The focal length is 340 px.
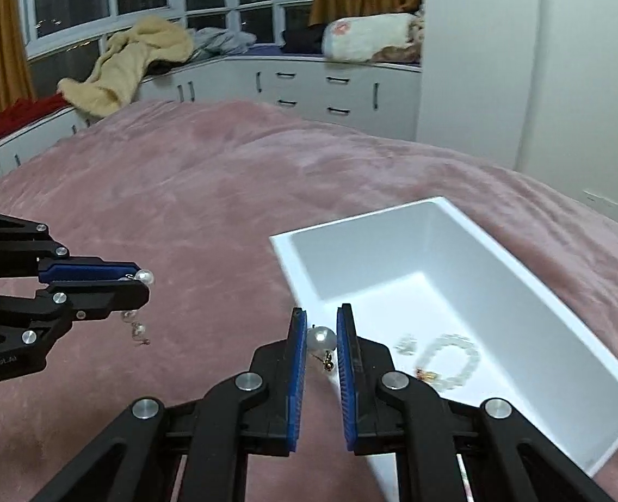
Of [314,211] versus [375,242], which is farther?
[314,211]

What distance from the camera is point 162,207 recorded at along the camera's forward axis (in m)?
0.486

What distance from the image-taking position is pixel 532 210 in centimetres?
42.0

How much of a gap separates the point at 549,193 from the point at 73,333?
73.2cm

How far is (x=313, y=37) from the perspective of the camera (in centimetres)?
157.6

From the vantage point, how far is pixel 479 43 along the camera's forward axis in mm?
785

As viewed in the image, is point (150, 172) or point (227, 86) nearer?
point (150, 172)

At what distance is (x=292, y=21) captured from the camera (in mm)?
2096

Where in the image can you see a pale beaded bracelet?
[453, 356]

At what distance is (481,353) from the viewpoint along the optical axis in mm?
282

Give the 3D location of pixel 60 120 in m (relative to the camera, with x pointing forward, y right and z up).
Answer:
(1.217, -1.241, 0.614)

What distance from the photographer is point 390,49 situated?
4.106 feet

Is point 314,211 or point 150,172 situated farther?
point 150,172

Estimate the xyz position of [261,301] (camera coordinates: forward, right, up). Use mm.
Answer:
(358, -52, -54)

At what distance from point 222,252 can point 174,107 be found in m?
0.740

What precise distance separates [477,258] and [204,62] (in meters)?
2.095

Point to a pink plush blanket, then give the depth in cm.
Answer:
(192, 206), 49.6 cm

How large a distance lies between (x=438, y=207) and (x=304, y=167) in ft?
1.034

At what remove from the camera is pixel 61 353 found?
294 millimetres
